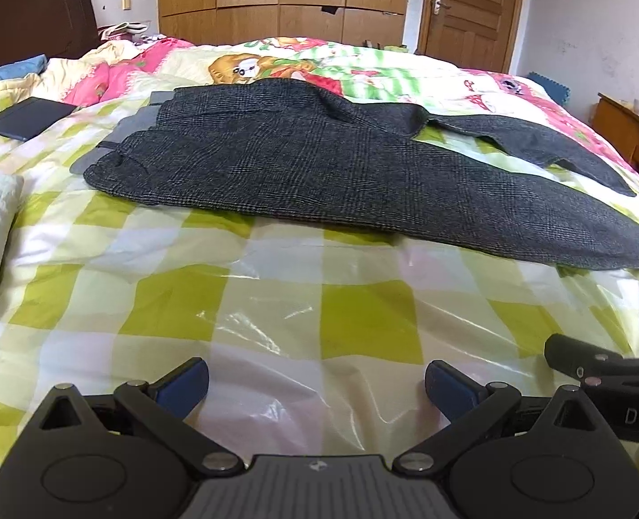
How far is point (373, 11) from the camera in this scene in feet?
5.747

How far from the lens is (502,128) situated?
0.480m

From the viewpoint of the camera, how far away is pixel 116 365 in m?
0.140

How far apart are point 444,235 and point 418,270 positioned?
0.051m

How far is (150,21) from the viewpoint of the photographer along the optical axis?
1605 millimetres

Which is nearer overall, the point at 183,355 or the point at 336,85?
the point at 183,355

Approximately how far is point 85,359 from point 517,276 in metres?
0.297

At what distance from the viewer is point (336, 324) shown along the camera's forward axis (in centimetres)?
17.7

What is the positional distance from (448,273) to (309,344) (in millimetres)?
114

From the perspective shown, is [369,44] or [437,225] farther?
[369,44]

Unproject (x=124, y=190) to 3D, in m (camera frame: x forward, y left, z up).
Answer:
(0.264, 0.177, 0.065)

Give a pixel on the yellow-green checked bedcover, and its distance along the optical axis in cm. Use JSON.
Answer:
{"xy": [269, 313], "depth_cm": 17.8}

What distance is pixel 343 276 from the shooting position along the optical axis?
209 millimetres

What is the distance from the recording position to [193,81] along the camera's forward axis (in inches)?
25.94

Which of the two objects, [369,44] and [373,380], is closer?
[373,380]

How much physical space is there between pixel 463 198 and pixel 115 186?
0.333m

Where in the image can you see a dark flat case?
(28,119)

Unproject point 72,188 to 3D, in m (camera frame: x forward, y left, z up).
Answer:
(0.275, 0.257, 0.080)

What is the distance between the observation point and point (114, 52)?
0.913m
